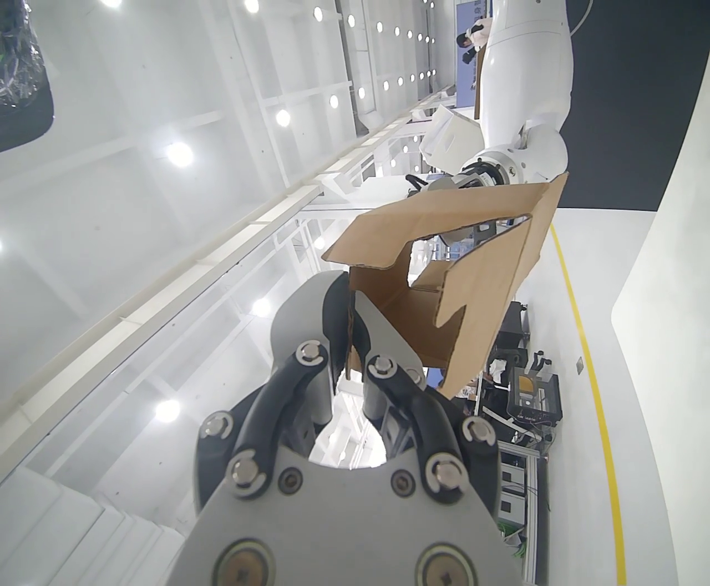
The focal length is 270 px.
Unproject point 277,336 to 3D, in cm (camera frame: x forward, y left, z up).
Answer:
(10.2, 2.7, -1.5)

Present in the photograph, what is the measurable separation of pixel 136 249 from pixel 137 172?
1.218 metres

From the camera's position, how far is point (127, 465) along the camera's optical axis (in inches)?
162.47

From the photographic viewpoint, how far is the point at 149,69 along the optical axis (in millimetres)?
3665

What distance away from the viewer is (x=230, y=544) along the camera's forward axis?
0.156ft

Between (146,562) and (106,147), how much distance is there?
6550 mm

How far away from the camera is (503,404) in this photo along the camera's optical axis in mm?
2813

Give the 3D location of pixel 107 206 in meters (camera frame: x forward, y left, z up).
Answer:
(3.774, 3.598, 1.359)

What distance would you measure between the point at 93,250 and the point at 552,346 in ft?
20.459

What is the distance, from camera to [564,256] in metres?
2.829

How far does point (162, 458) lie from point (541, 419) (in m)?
5.917

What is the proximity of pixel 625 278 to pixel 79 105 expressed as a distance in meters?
6.150

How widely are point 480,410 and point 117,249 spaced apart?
18.225 ft

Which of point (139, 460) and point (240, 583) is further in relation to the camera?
point (139, 460)

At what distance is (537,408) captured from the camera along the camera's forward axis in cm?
238.1

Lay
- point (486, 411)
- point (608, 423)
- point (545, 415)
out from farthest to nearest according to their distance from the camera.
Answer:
point (486, 411)
point (545, 415)
point (608, 423)

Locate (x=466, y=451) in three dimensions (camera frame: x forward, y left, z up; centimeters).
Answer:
(6.7, -3.1, -4.0)

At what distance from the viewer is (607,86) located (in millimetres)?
678

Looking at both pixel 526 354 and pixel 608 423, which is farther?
pixel 526 354

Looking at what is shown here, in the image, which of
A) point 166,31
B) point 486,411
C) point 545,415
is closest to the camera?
point 545,415

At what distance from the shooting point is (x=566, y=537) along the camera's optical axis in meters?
1.664

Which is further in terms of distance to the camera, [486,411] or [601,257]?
[486,411]

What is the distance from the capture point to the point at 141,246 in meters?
4.295
